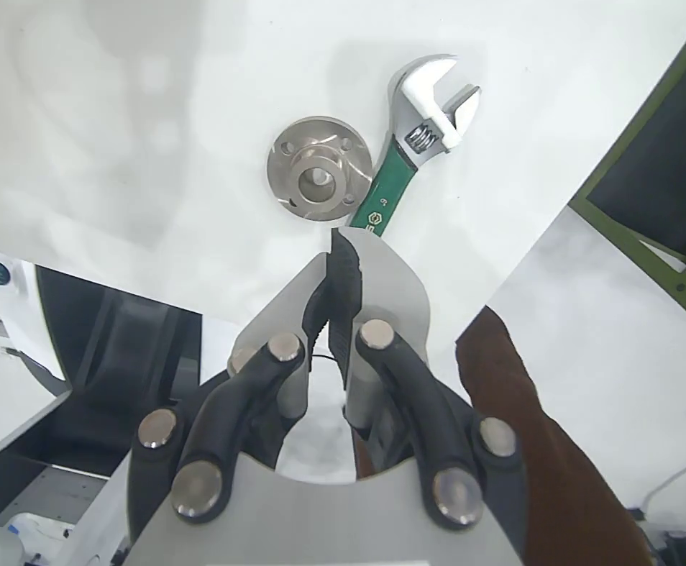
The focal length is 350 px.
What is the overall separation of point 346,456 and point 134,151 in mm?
1615

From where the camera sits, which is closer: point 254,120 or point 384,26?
point 384,26

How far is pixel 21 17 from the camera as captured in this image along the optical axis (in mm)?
141

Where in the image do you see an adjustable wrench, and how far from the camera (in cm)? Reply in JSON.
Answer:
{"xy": [415, 146], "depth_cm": 16.7}

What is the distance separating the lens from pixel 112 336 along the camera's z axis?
0.649 metres

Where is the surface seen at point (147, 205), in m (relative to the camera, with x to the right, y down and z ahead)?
(-0.120, -0.047, 0.203)

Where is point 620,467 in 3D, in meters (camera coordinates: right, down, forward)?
(1.311, 0.875, 1.622)

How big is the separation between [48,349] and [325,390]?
0.864m

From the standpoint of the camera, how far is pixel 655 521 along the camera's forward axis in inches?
79.10

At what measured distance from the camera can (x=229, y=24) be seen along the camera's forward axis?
14.4 centimetres

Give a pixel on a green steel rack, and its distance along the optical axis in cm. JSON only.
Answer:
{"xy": [679, 281], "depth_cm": 46.2}

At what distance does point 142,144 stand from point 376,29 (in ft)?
0.449

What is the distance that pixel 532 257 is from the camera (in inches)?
38.73

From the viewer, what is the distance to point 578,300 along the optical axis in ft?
3.520

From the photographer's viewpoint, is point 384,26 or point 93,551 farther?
point 93,551

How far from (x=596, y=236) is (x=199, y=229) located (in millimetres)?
1087

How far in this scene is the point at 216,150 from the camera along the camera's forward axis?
0.593 feet

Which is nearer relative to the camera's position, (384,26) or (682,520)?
(384,26)

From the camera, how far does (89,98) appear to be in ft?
0.543
